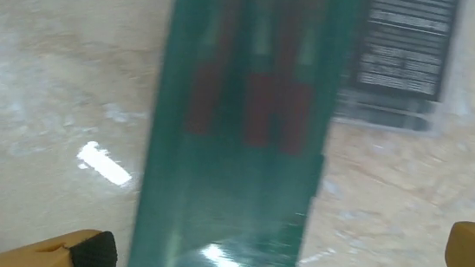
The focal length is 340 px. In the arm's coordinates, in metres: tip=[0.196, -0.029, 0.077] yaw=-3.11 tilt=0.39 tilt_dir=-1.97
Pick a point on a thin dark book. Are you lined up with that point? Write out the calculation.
Thin dark book: pixel (406, 60)
Going straight down, the gripper lands at: (260, 196)
Gap right in the picture ≈ 0.072 m
Gap up in the picture ≈ 0.056 m
Picture right, in the arm's axes = (cos(yaw), sin(yaw)) = (cos(-3.11), sin(-3.11)) = (-1.000, -0.032)
Picture up, in the arm's axes = (-sin(yaw), cos(yaw)) = (0.032, -1.000)
Move = gap right * picture right + gap up * picture up = 0.072 * (-1.000, -0.032) + 0.056 * (0.032, -1.000) = (-0.070, -0.058) m
Target = tip + move = (0.196, -0.029) + (-0.070, -0.058) = (0.126, -0.087) m
Distance to move = sqrt((-0.070)^2 + (-0.058)^2) = 0.091 m
Lined up (within 0.02 m)? 0.091 >= 0.02, so no
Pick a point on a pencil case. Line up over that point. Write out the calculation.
Pencil case: pixel (250, 129)
Going straight down, the gripper lands at: (260, 196)
Gap right in the picture ≈ -0.004 m
Gap up in the picture ≈ 0.027 m
Picture right, in the arm's axes = (cos(yaw), sin(yaw)) = (cos(-3.11), sin(-3.11)) = (-1.000, -0.032)
Picture up, in the arm's axes = (-sin(yaw), cos(yaw)) = (0.032, -1.000)
Move = gap right * picture right + gap up * picture up = -0.004 * (-1.000, -0.032) + 0.027 * (0.032, -1.000) = (0.005, -0.027) m
Target = tip + move = (0.196, -0.029) + (0.005, -0.027) = (0.201, -0.056) m
Distance to move = sqrt(0.005^2 + (-0.027)^2) = 0.027 m
Lined up before moving (within 0.02 m)? 0.027 >= 0.02, so no
